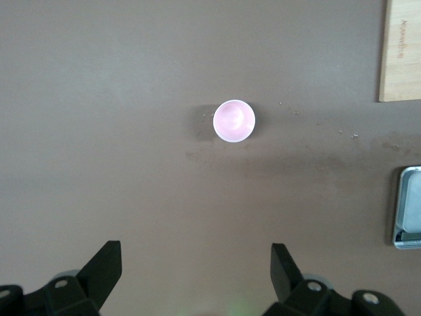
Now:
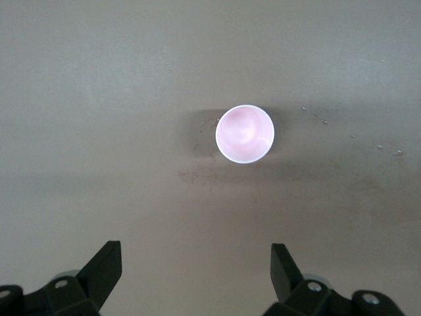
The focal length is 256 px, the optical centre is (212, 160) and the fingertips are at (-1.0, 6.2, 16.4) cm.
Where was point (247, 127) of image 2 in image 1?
[237, 117]
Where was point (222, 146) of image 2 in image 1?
[219, 131]
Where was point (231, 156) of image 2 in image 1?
[226, 137]
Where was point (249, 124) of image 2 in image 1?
[238, 114]
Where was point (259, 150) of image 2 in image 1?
[246, 133]
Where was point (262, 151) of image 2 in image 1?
[248, 133]
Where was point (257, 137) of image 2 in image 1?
[244, 124]
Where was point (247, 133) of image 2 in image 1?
[237, 121]
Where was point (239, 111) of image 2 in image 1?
[230, 105]
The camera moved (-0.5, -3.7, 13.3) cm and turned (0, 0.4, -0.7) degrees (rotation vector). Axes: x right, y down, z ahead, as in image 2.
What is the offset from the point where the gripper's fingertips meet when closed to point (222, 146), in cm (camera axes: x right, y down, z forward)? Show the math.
Match in image 1: (219, 131)
Lens distortion: small
Without the rotation = (219, 131) rotated by (0, -0.4, 0.7) degrees = (218, 131)
Disparity in y = 131 − 146 = -15 px
Pixels from centre = 131 − 160 = -29 px
Depth = (focal length × move down − pixels from centre × move ahead) / disparity = (256 × (-3.7) − (-29) × 13.3) / (-15) = (-947.2 − (-385.7)) / (-15) = -561.5 / (-15) = 37.4 cm
Right of the camera = (x − centre x) × depth / focal length = (222 − 212) × 37.4 / 256 = 1.5 cm
Down from the camera = (y − centre y) × depth / focal length = (146 − 160) × 37.4 / 256 = -2.0 cm
From the fingertips = (right, down, depth) − fingertips = (1.5, -2.0, 37.4) − (-1.0, 6.2, 16.4) = (2.5, -8.2, 21.0) cm
Between the fingers? no
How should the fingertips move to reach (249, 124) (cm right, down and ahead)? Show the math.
Match in image 1: (238, 114)
Lens distortion: small
Without the rotation = (238, 114) rotated by (0, -0.4, 0.7) degrees = (237, 114)
Disparity in x = 237 − 249 = -12 px
Pixels from centre = 237 − 212 = 25 px
Depth = (focal length × move right − pixels from centre × move ahead) / disparity = (256 × (-0.5) − 25 × 13.3) / (-12) = (-128 − 332.5) / (-12) = -460.5 / (-12) = 38.4 cm
Right of the camera = (x − centre x) × depth / focal length = (249 − 212) × 38.4 / 256 = 5.5 cm
Down from the camera = (y − centre y) × depth / focal length = (124 − 160) × 38.4 / 256 = -5.4 cm
From the fingertips = (right, down, depth) − fingertips = (5.5, -5.4, 38.4) − (-1.0, 6.2, 16.4) = (6.5, -11.6, 22.0) cm
Between the fingers? no
